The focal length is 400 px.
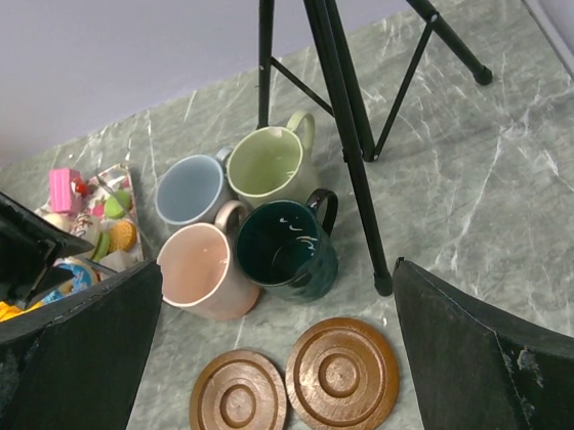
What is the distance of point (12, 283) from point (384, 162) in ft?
1.37

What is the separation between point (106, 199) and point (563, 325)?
0.60 m

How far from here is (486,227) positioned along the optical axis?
1.321ft

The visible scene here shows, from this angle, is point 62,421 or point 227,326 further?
point 227,326

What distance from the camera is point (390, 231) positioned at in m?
0.44

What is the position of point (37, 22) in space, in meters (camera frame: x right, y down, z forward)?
(-0.339, -0.262, 0.546)

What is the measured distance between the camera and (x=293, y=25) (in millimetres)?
585

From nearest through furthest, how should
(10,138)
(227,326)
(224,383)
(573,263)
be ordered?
(573,263) → (224,383) → (227,326) → (10,138)

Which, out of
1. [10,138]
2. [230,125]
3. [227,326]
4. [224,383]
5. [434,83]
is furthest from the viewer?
[10,138]

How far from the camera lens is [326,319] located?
1.380 feet

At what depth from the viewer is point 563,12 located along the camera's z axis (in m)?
0.50

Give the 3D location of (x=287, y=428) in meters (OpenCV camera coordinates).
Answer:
(0.001, 0.208, 0.387)

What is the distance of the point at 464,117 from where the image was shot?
46.6 cm

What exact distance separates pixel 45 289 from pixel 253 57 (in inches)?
16.93

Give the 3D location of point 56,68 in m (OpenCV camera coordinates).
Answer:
(-0.347, -0.222, 0.608)

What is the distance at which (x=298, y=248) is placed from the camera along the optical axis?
449 mm

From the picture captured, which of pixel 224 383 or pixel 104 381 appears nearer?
pixel 104 381

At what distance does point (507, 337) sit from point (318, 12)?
0.25m

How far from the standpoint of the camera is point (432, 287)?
11.0 cm

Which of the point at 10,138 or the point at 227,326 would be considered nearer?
the point at 227,326

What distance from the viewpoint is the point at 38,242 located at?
40.1cm

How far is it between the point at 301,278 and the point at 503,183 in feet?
0.78

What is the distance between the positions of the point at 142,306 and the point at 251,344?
328 mm
